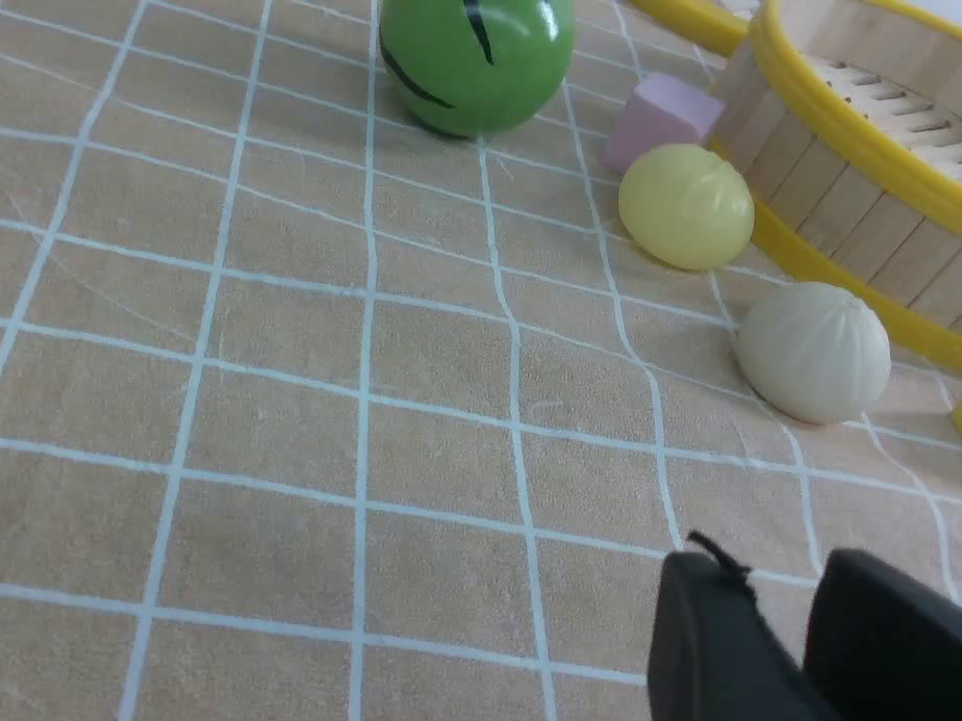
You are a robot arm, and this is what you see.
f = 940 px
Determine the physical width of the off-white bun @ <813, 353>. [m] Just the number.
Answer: 0.05
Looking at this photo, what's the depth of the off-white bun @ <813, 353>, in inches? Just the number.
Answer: 13
